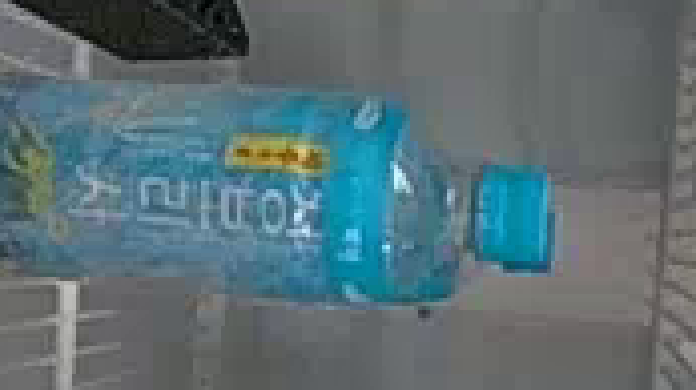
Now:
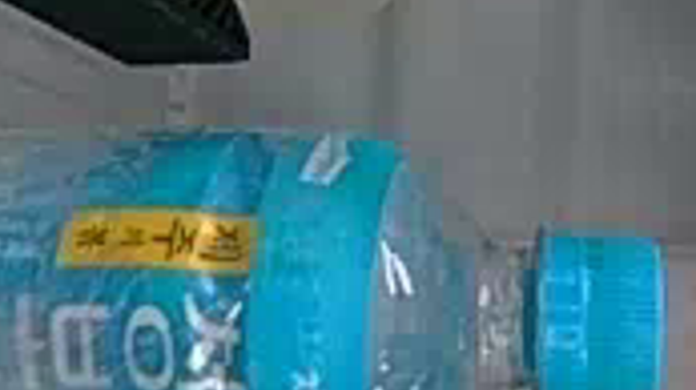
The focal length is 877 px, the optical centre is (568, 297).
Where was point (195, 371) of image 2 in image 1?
[295, 224]
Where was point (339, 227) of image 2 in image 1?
[373, 153]
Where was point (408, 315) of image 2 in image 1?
[407, 204]
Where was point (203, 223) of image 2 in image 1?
[301, 147]
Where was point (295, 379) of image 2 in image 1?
[347, 232]
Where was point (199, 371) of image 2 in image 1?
[297, 224]
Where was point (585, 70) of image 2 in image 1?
[552, 34]
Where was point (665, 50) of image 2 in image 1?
[617, 21]
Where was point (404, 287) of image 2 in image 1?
[405, 189]
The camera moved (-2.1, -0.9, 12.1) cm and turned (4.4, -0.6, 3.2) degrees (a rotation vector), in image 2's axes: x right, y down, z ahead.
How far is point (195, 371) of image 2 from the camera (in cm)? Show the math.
Match in image 1: (295, 224)
Lens distortion: small
With the camera's turn undone = (295, 224) rotated by (-4.4, 0.6, -3.2) degrees = (304, 307)
Parallax in x = 304 − 195 = 109 px
Pixels from centre = 304 − 568 = -264 px
Depth = (focal length × move right − pixels from centre × move ahead) / parallax = (877 × (-2.1) − (-264) × 12.1) / 109 = (-1841.7 − (-3194.4)) / 109 = 1352.7 / 109 = 12.4 cm
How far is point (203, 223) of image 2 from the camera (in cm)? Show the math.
Match in image 1: (301, 147)
Lens distortion: small
With the camera's turn undone = (301, 147) rotated by (-4.4, 0.6, -3.2) degrees = (307, 231)
Parallax in x = 307 − 203 = 104 px
Pixels from centre = 307 − 568 = -261 px
Depth = (focal length × move right − pixels from centre × move ahead) / parallax = (877 × (-2.1) − (-261) × 12.1) / 104 = (-1841.7 − (-3158.1)) / 104 = 1316.4 / 104 = 12.7 cm
